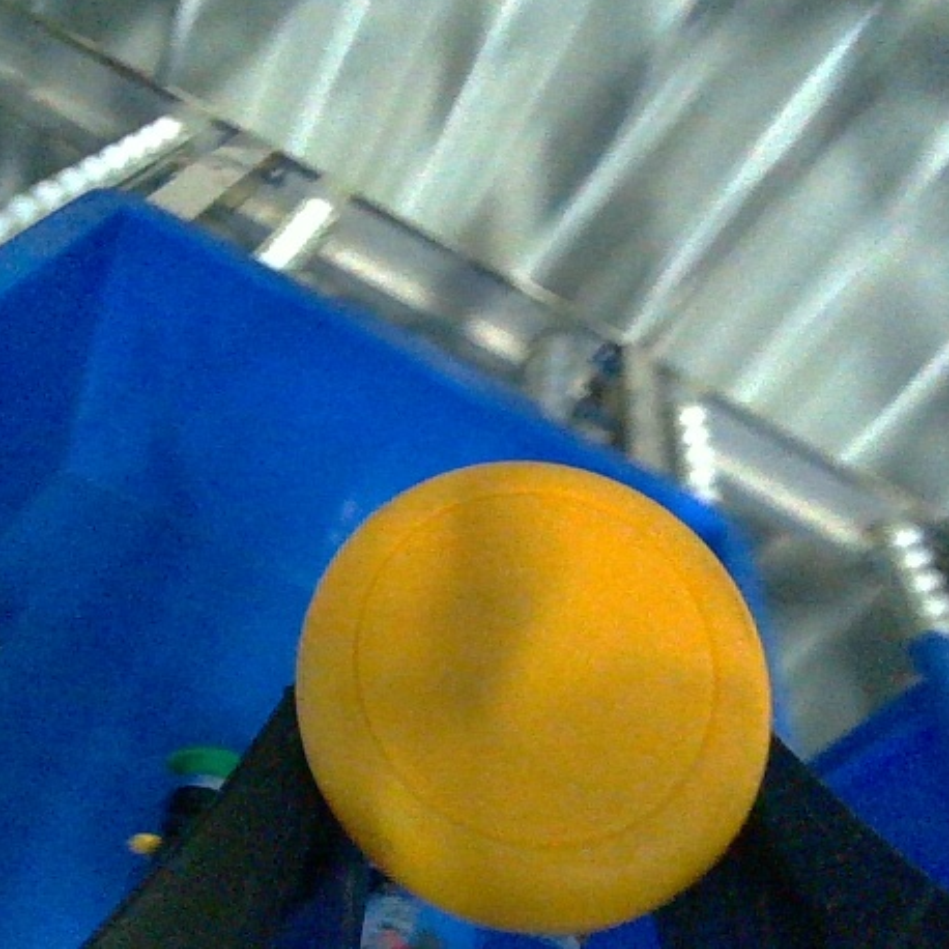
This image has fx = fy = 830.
Let's figure out how wide the yellow button is. In inches, please. Reply in plain English. From the image, the width of the yellow button is estimated at 1.6 inches.
How much distance separates the camera from the yellow button? In inches, please. Reply in plain English. The depth at the yellow button is 2.7 inches.
